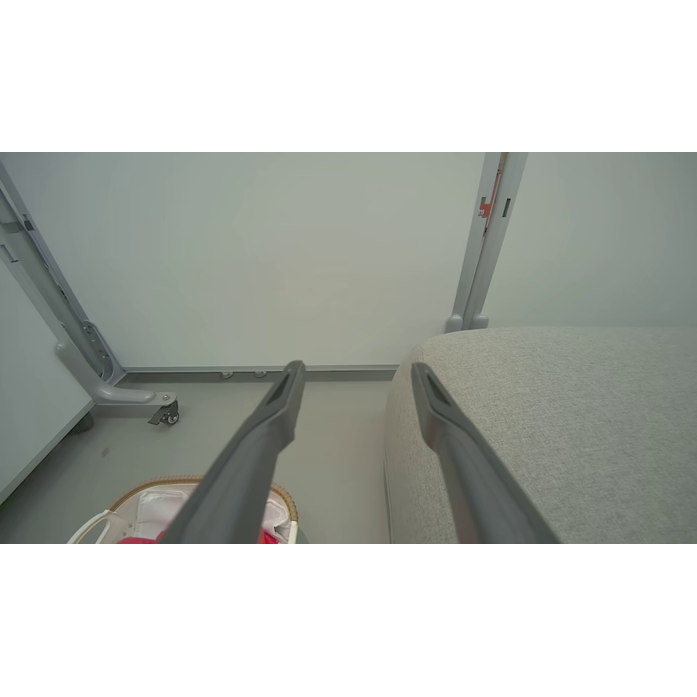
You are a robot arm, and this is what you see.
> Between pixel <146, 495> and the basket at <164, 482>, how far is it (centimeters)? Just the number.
3.2
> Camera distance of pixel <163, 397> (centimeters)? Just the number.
67.4
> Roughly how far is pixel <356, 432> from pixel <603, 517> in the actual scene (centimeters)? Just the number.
51.6
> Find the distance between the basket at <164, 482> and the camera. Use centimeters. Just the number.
41.5
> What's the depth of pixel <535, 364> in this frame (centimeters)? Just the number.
31.3
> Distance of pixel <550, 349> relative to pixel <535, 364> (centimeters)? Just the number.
4.2
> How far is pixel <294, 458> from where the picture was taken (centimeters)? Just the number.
60.7
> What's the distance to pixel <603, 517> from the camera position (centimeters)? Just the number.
17.7
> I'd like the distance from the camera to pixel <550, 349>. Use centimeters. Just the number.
33.3
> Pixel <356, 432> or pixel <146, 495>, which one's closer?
pixel <146, 495>
